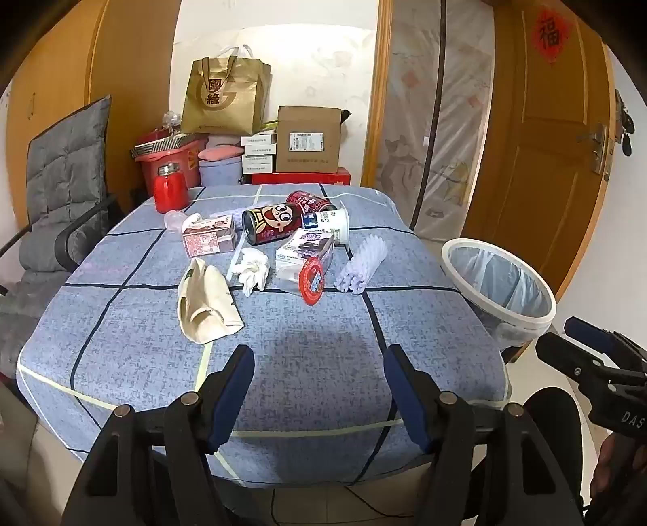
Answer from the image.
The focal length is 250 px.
Comparing the round red lid near 311,281 and the tabletop near 307,348, the more distant object is the round red lid.
As for the ridged lavender foam wrap near 362,263 and the red jar near 169,188, the farther away is the red jar.
From where the picture was taken, the crumpled white tissue near 252,269 is about 25.6 centimeters away.
For the red cartoon can near 270,225 versus the purple-and-white milk carton near 305,255, the deeper object is the red cartoon can.
Measured in 3D, the distance from the red cartoon can near 270,225 to the purple-and-white milk carton near 305,255 is 10.1 centimeters.
